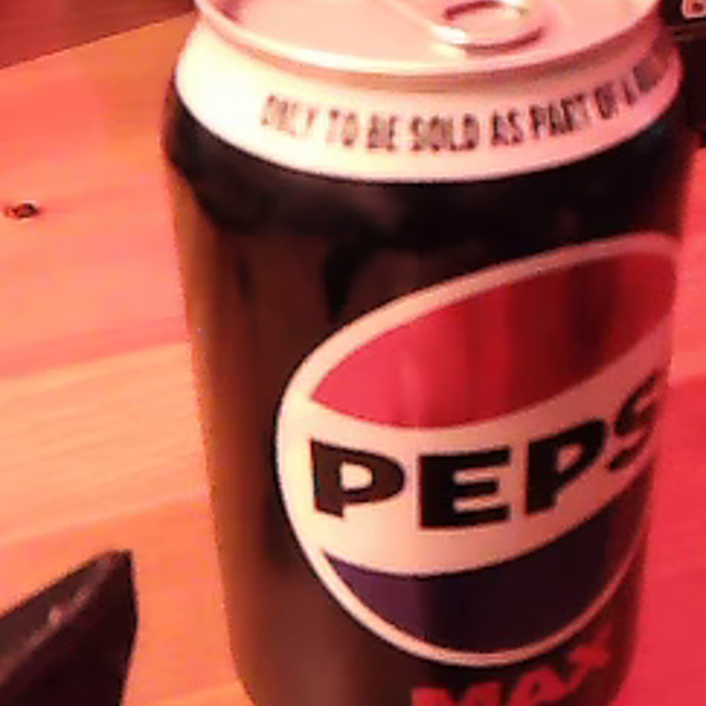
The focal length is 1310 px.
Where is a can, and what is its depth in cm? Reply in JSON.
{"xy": [428, 135], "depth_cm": 13.3}
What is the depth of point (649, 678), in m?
0.21
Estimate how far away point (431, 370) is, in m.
0.14
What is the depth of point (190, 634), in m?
0.22
